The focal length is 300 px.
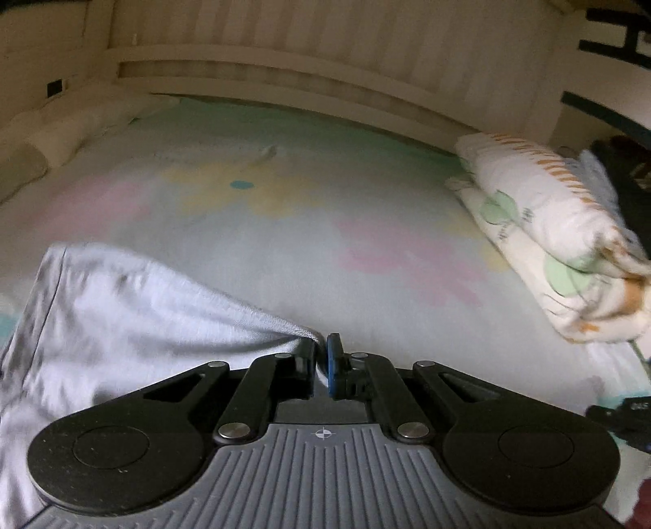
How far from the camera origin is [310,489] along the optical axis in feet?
0.146

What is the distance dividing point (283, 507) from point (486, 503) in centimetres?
3.6

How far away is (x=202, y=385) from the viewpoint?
0.076m

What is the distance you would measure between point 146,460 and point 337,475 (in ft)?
0.129

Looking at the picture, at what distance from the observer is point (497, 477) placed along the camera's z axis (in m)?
0.042

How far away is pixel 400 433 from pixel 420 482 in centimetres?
1.4

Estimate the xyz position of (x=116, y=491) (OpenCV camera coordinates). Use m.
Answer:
(-0.040, 0.040, 0.034)

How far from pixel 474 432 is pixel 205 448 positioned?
0.059 m

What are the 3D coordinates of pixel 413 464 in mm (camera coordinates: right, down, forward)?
(16, 37, 50)

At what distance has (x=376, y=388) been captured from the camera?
80 mm

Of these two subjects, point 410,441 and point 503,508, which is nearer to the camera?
point 503,508

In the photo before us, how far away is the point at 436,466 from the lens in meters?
0.049

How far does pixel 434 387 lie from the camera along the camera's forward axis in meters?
0.079

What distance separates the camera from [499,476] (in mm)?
42

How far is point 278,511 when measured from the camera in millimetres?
39

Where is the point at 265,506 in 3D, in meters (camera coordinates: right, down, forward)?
(-0.011, 0.040, 0.040)

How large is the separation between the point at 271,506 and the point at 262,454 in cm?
1.4

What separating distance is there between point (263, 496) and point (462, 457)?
0.130 feet

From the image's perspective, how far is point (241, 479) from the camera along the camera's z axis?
4.6cm
